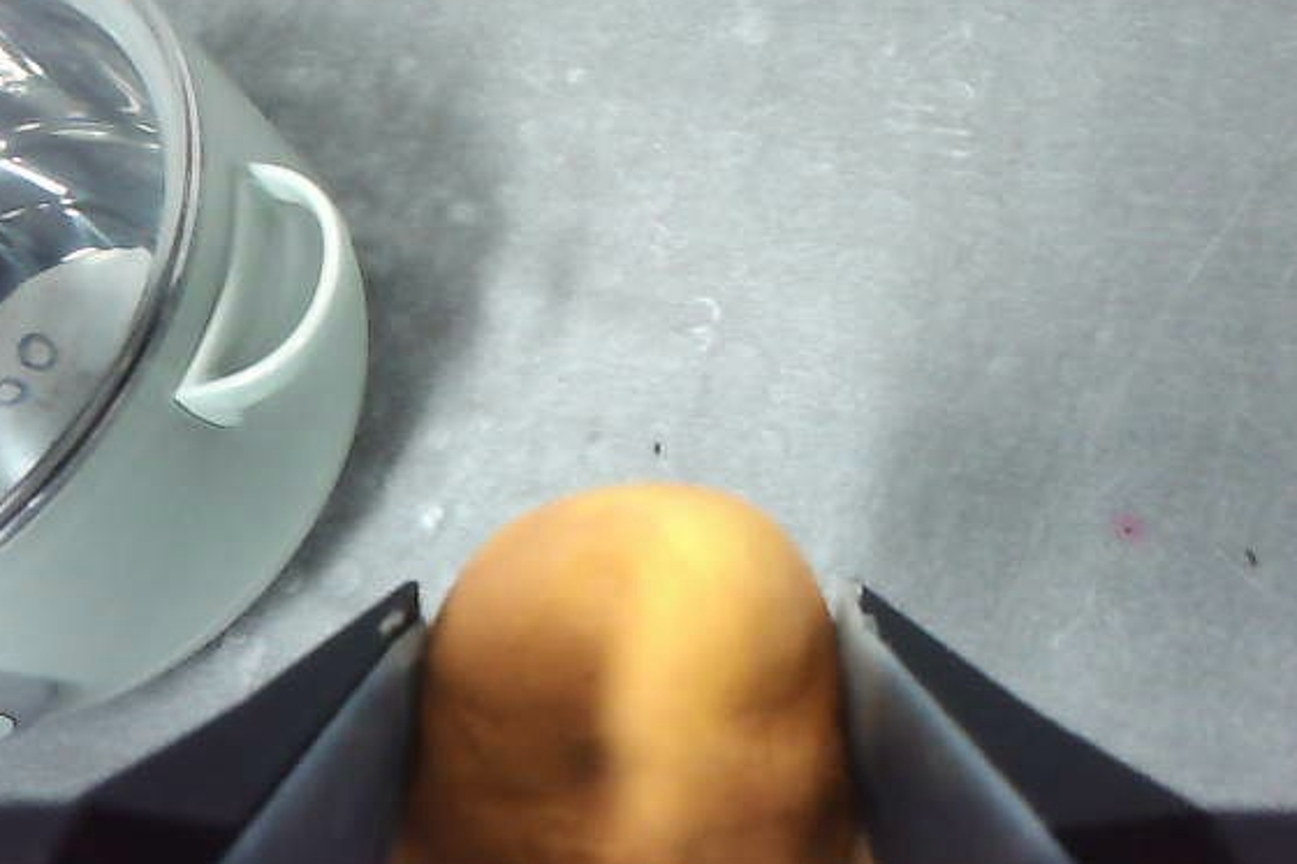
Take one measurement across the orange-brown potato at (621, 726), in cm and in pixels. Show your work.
Physical size ≈ 4.6 cm
Endpoints: (420, 726), (839, 726)
Size in the image = 839 − 420 = 419 px
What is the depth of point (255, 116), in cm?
34.2
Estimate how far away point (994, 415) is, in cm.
36.2
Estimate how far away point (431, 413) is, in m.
0.396
